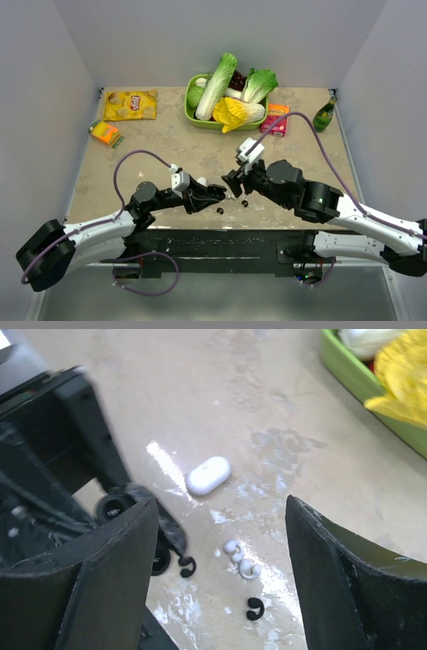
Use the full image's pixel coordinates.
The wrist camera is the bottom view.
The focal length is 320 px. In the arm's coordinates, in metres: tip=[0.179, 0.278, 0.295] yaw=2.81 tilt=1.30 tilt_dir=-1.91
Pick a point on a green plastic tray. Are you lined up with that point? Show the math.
Green plastic tray: pixel (340, 354)
Where the gripper would land, going straight down: (212, 571)
Offset right in the picture ≈ 0.181 m
Offset up in the picture ≈ 0.296 m
Picture right, in the arm's axes = (cos(yaw), sin(yaw)) = (cos(2.81), sin(2.81)) = (-0.946, 0.326)
Picture up, in the arm's axes = (-sin(yaw), cos(yaw)) = (-0.326, -0.946)
Move = offset right · picture right + offset up · picture up = 0.181 · (-0.946, 0.326) + 0.296 · (-0.326, -0.946) = (-0.268, -0.221) m
Target = tip + move = (0.179, 0.278) + (-0.268, -0.221) = (-0.089, 0.057) m
Distance to move = √((-0.268)² + (-0.221)²) = 0.347 m
Lined up (within 0.02 m)? 0.347 ≥ 0.02, so no
